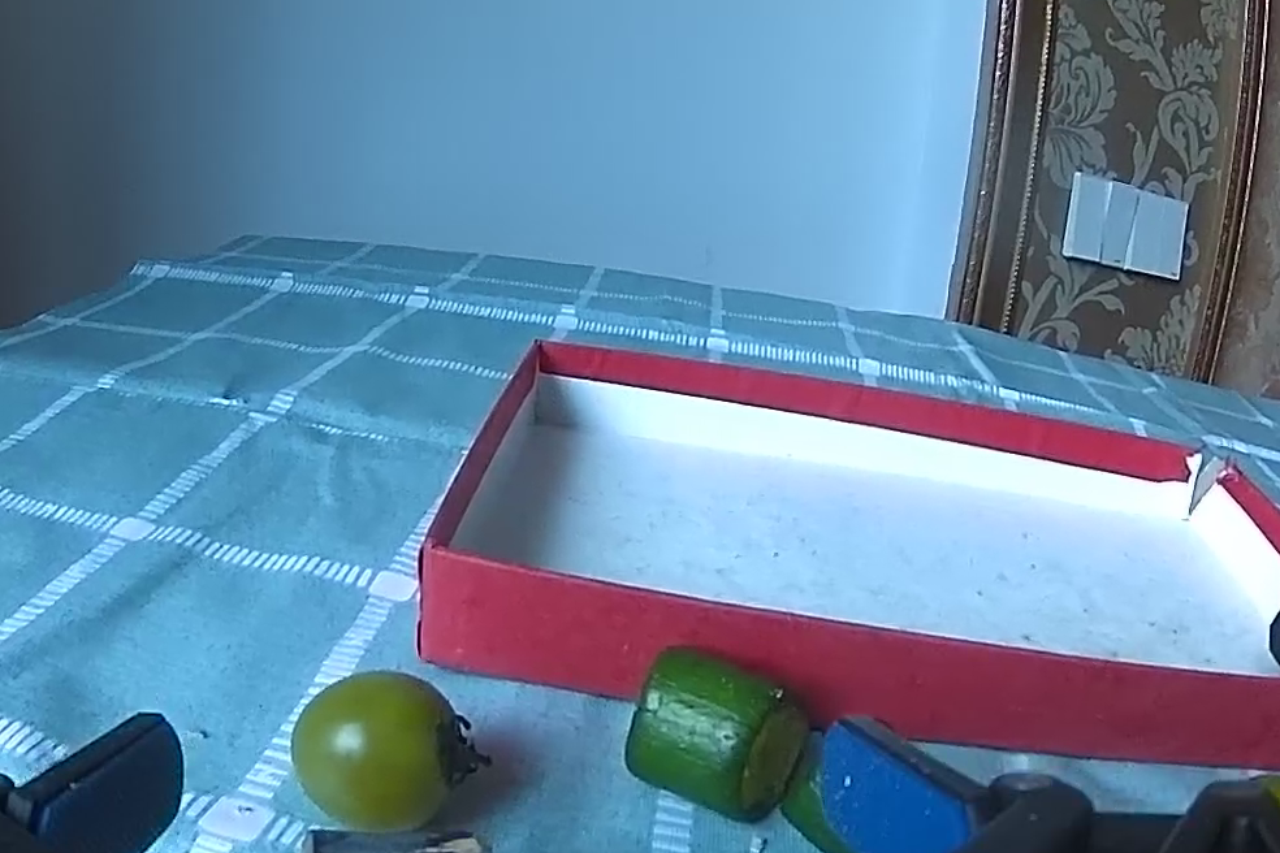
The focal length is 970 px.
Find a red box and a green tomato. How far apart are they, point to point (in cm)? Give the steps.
Red box: at (938, 570), depth ≈ 31.0 cm
Green tomato: at (383, 745), depth ≈ 18.0 cm
Offset in the image plane ≈ 17.4 cm
Depth offset = 31.0 - 18.0 = 13.0 cm
Straight-line distance = √(offset in the image plane² + depth offset²) = √(17.4² + 13.0²) = 21.7 cm
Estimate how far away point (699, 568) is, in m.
0.299
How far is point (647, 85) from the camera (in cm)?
84.8
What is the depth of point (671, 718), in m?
0.198
